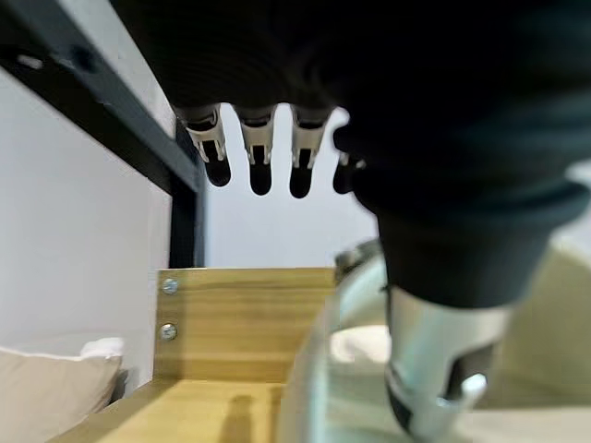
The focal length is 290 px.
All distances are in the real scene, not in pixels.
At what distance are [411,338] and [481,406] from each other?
0.225 feet

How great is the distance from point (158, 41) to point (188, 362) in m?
0.14

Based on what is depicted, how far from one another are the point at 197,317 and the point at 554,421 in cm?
15.4

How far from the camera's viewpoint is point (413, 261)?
0.06 meters

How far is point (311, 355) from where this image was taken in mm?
115

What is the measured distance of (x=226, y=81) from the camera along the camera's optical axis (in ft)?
0.24

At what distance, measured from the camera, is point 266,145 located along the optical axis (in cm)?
15.6

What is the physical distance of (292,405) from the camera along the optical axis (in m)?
0.11

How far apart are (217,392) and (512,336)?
5.45 inches

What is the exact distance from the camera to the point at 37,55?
67mm

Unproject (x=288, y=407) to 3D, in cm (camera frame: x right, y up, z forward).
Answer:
(-0.5, -6.2, 10.7)

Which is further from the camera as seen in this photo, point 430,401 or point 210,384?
point 210,384

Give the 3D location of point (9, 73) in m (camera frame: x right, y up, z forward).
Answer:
(-0.073, 0.041, 0.069)

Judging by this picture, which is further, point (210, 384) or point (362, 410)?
point (210, 384)

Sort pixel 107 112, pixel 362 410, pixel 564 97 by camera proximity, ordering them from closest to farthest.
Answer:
pixel 564 97, pixel 107 112, pixel 362 410

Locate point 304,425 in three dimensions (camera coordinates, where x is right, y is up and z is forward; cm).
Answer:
(0.1, -6.3, 9.8)

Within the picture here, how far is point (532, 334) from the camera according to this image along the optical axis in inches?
4.86

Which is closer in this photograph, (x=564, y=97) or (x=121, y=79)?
(x=564, y=97)

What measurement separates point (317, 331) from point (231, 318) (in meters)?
0.06

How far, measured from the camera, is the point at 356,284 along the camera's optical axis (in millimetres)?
139

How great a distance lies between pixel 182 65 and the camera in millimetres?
70

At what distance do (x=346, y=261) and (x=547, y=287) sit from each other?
3.56 inches

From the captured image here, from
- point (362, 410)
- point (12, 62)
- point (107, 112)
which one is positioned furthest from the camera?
point (362, 410)
